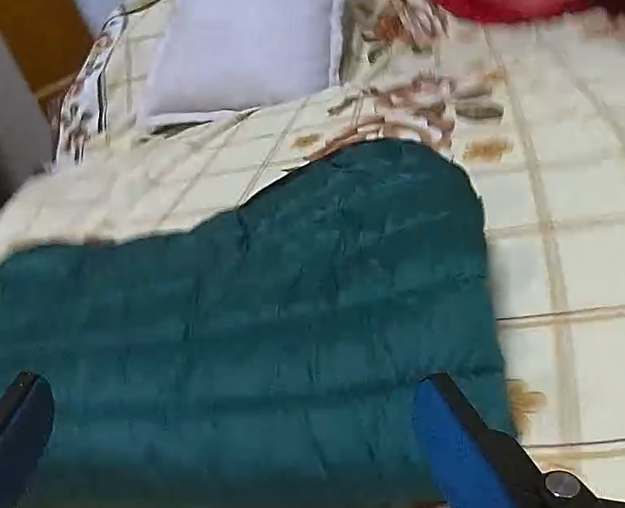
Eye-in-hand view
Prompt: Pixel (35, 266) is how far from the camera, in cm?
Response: 46 cm

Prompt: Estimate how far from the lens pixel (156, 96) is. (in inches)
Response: 36 in

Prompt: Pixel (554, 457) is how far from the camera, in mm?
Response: 236 mm

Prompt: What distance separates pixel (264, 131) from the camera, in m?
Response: 0.76 m

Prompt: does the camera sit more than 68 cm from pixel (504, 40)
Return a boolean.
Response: true

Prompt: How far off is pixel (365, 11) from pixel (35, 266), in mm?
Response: 885 mm

